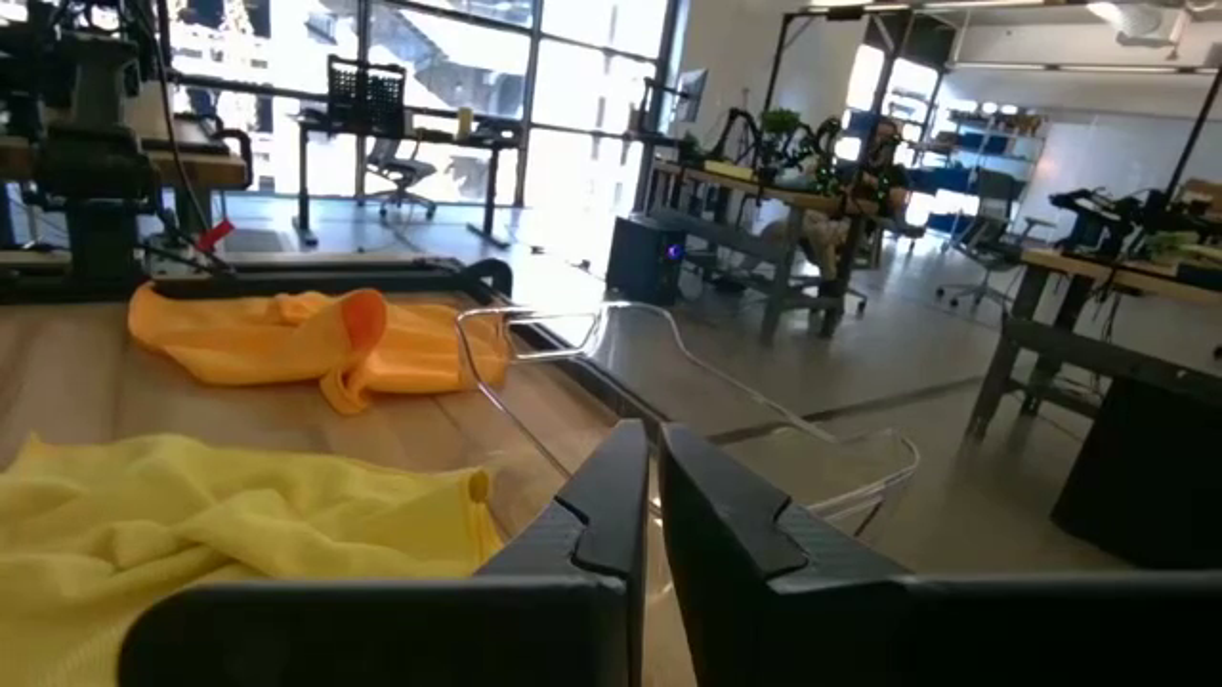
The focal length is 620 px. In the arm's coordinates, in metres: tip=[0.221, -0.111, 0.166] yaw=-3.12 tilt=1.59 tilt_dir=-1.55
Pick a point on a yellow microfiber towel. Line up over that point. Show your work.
Yellow microfiber towel: at (146, 516)
Going straight down, the gripper lands: below the image
Gap right in the image ≈ -0.234 m
Gap up in the image ≈ 0.184 m
Image right, in the arm's axes = (cos(yaw), sin(yaw)) = (cos(-3.12), sin(-3.12)) = (-1.000, -0.022)
Image up, in the arm's axes = (-sin(yaw), cos(yaw)) = (0.022, -1.000)
Move = gap right × image right + gap up × image up = -0.234 × (-1.000, -0.022) + 0.184 × (0.022, -1.000) = (0.238, -0.179) m
New position = tip + move = (0.221, -0.111) + (0.238, -0.179) = (0.459, -0.290) m
Distance to move = √(0.238² + (-0.179)²) = 0.298 m
Already lined up (within 0.02 m)? 0.298 ≥ 0.02, so no
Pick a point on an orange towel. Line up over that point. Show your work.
Orange towel: at (358, 342)
Going straight down, the gripper lands: below the image
Gap right in the image ≈ -0.189 m
Gap up in the image ≈ 0.368 m
Image right, in the arm's axes = (cos(yaw), sin(yaw)) = (cos(-3.12), sin(-3.12)) = (-1.000, -0.022)
Image up, in the arm's axes = (-sin(yaw), cos(yaw)) = (0.022, -1.000)
Move = gap right × image right + gap up × image up = -0.189 × (-1.000, -0.022) + 0.368 × (0.022, -1.000) = (0.197, -0.364) m
New position = tip + move = (0.221, -0.111) + (0.197, -0.364) = (0.418, -0.475) m
Distance to move = √(0.197² + (-0.364)²) = 0.414 m
Already lined up (within 0.02 m)? 0.414 ≥ 0.02, so no
